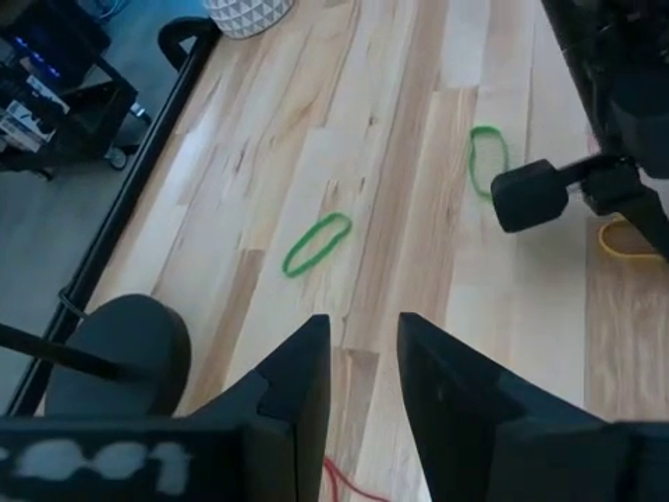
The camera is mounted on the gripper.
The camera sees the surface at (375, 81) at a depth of 48.5 centimetres.
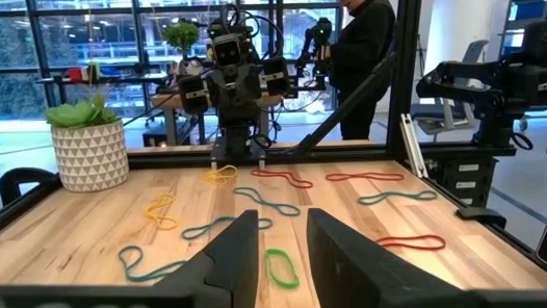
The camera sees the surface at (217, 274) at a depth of 6.4 centimetres.
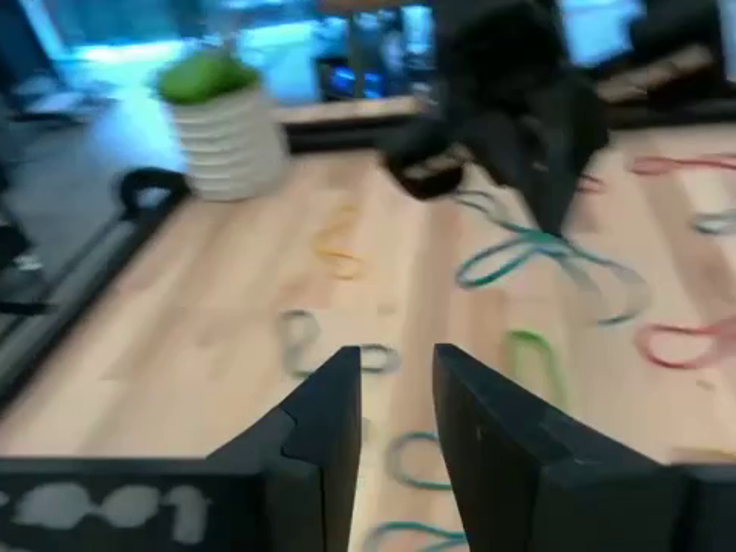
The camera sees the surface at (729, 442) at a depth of 29.5 centimetres.
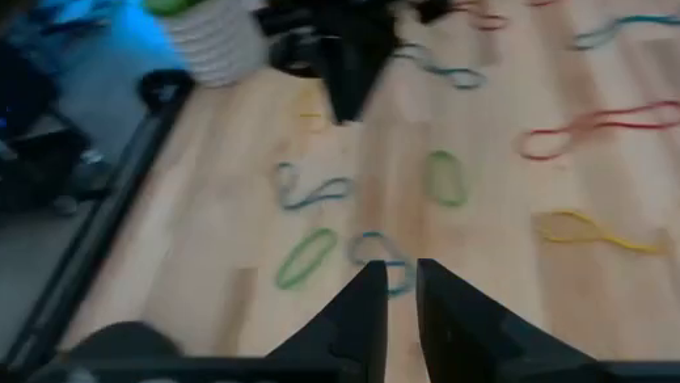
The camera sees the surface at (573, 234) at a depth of 34.1 centimetres.
